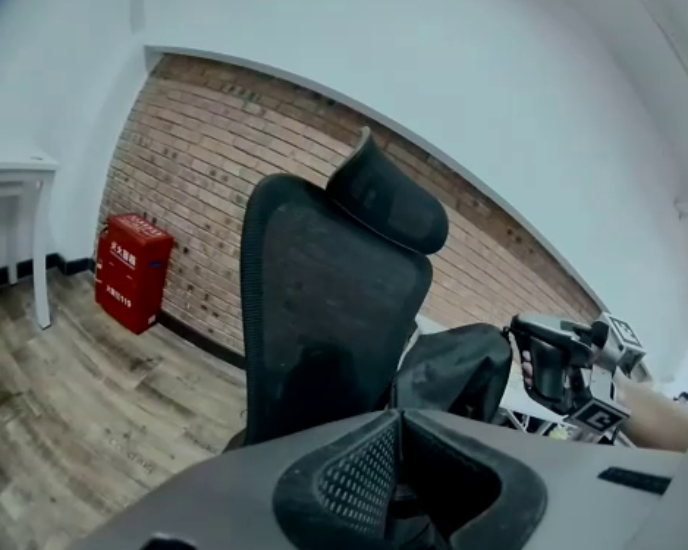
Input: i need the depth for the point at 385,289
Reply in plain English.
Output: Its depth is about 502 millimetres.
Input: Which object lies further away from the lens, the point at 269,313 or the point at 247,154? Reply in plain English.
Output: Farther: the point at 247,154
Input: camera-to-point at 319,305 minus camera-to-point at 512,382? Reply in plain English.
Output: Estimated -239 millimetres.
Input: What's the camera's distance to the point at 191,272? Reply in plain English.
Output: The point at 191,272 sits about 1100 millimetres away.
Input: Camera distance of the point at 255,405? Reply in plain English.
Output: Depth: 319 millimetres.
